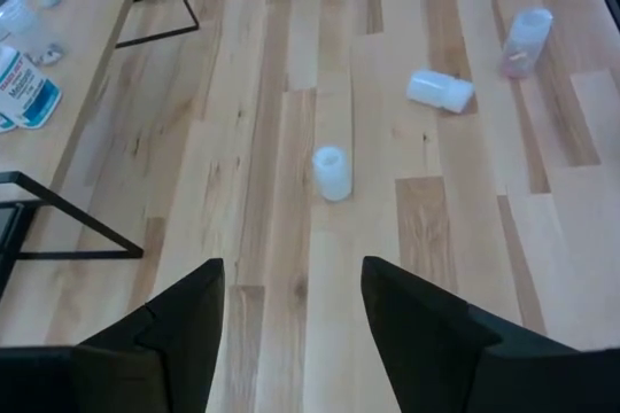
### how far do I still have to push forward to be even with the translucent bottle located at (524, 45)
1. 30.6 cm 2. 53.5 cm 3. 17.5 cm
1

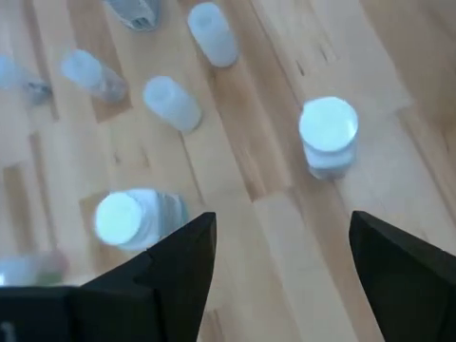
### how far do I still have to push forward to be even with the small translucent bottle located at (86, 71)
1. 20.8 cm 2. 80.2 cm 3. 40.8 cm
1

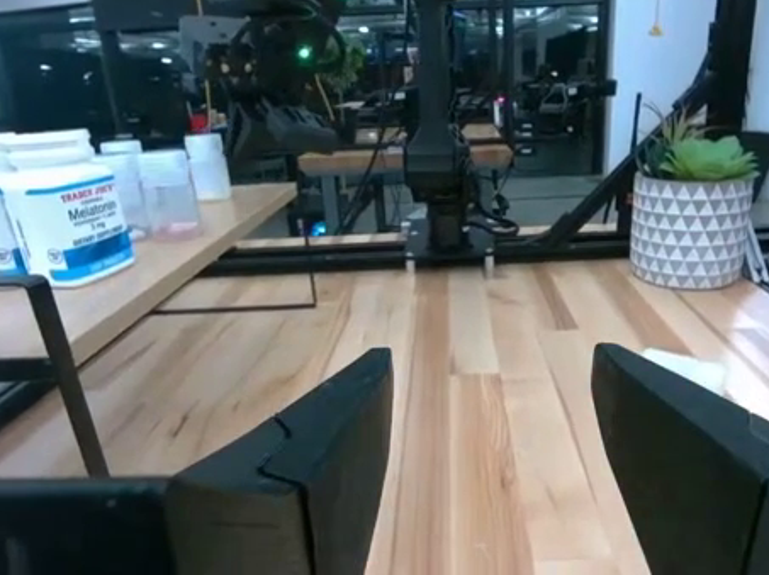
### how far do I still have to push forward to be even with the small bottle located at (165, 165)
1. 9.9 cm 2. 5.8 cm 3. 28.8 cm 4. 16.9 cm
3

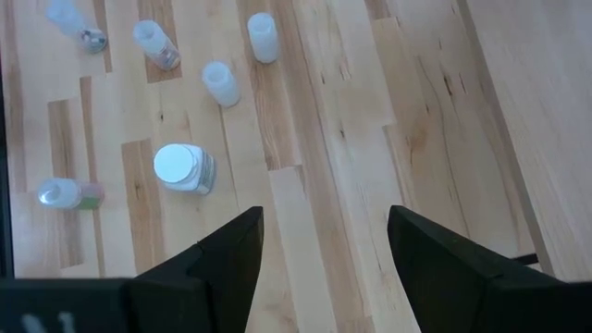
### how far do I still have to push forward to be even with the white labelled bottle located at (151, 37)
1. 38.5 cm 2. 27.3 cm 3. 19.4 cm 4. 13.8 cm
2

